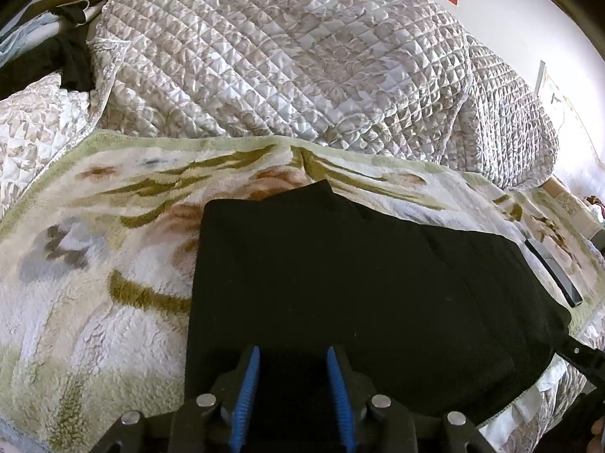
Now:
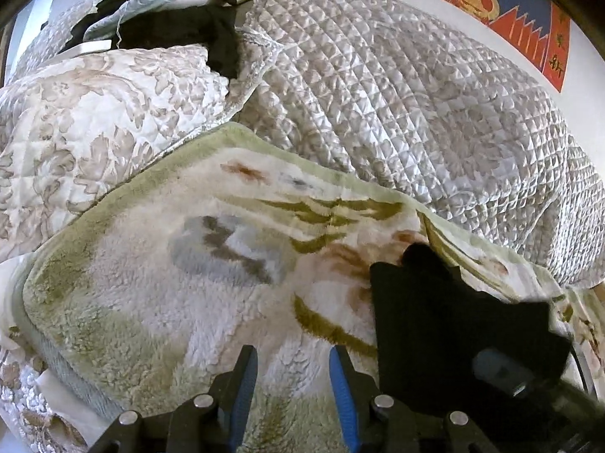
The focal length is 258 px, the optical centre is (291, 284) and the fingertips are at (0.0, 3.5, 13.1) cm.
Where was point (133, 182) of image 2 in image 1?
[3, 222]
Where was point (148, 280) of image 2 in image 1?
[3, 299]
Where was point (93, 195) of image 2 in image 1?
out of view
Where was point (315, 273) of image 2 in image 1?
[143, 242]
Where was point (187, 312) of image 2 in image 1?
[23, 315]
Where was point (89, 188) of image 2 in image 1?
out of view
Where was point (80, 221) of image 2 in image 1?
out of view
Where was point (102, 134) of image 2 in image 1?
out of view
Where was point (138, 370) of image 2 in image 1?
out of view
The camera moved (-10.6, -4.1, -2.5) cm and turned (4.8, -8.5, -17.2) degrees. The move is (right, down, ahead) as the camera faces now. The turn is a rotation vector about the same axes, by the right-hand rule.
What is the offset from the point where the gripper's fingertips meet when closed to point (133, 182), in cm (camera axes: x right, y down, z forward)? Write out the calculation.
Same point in image 1: (3, 222)
Lens distortion: too large to triangulate
Depth by eye: about 22.0 cm
Right of the camera: about -16.7 cm
Down from the camera: about -10.8 cm
Offset = (right, down, depth) - fingertips = (-16.7, -10.8, 22.0) - (0.0, 3.5, 13.1) = (-16.7, -14.3, 8.9) cm
Is that point where the fingertips would close? no
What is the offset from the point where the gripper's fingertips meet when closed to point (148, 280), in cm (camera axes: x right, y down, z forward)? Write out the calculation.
Same point in image 1: (3, 299)
Lens distortion: too large to triangulate
Depth by eye: about 16.1 cm
Right of the camera: about -10.0 cm
Down from the camera: about -0.3 cm
Offset = (right, down, depth) - fingertips = (-10.0, -0.3, 16.1) - (0.0, 3.5, 13.1) = (-10.0, -3.8, 3.0) cm
Is that point where the fingertips would close? no
